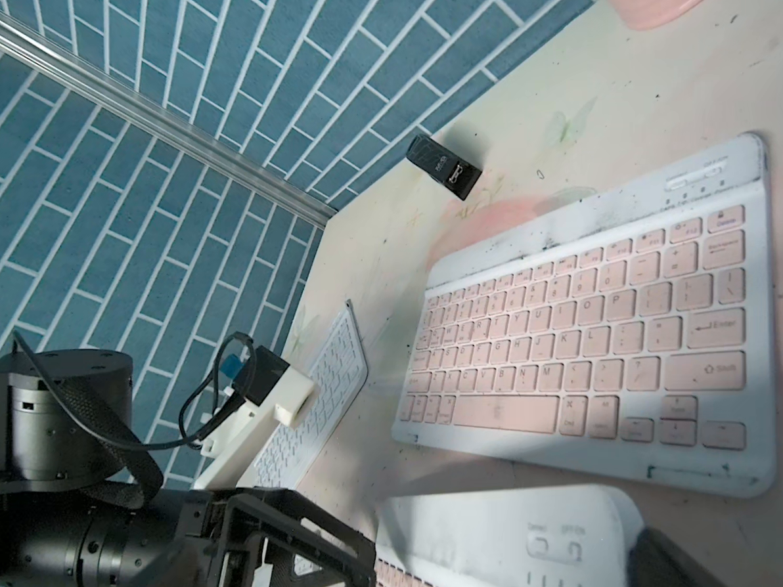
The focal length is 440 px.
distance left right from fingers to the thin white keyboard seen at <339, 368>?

Left: 2.8 in.

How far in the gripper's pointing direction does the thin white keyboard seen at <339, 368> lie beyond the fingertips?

13.0 in.

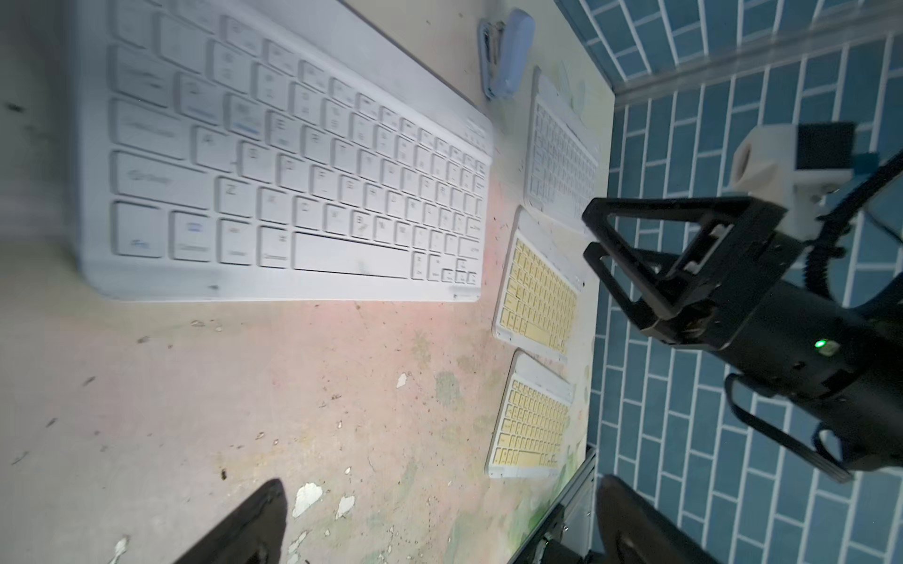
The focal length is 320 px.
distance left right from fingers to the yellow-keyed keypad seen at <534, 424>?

Right: 5.3 in.

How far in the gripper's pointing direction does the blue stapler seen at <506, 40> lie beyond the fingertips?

10.9 in.

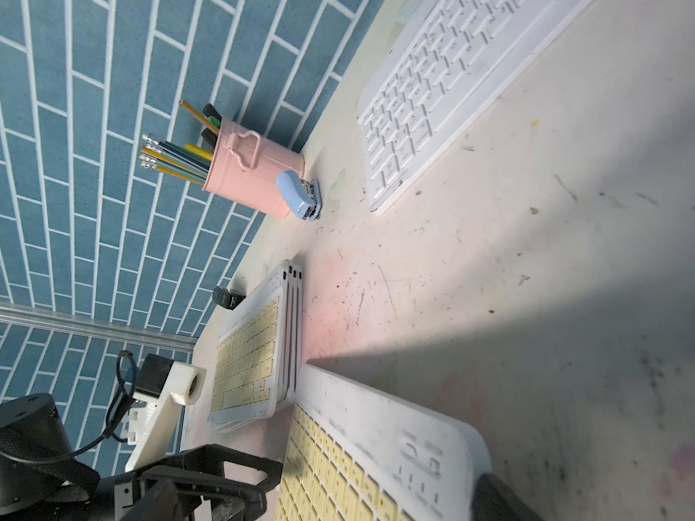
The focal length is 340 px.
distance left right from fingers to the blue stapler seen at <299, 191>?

Left: 0.8 in.

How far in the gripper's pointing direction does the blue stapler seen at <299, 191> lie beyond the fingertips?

12.9 in.

